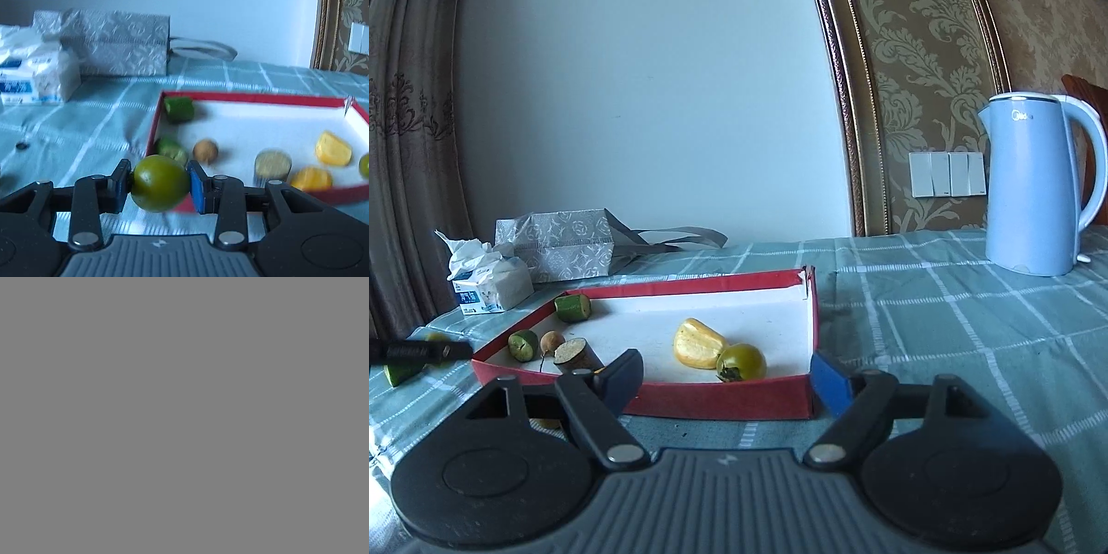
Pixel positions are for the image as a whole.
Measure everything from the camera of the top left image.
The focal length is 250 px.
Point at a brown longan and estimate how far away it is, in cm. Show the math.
Position in the image: (205, 151)
Endpoints: (192, 150), (218, 153)
Size in the image = sqrt((218 - 192)^2 + (153 - 150)^2) = 26 px
Physical size ≈ 2.7 cm
Distance = focal length * physical size / size in the image = 250 * 2.7 / 26 = 26.0 cm
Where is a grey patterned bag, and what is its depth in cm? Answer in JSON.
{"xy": [114, 47], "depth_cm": 47.6}
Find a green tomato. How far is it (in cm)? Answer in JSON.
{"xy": [160, 182], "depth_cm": 12.3}
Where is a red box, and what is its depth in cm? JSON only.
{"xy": [261, 96], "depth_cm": 34.6}
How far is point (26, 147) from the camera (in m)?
0.282
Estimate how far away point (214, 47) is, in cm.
56.1
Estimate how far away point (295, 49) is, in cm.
70.3
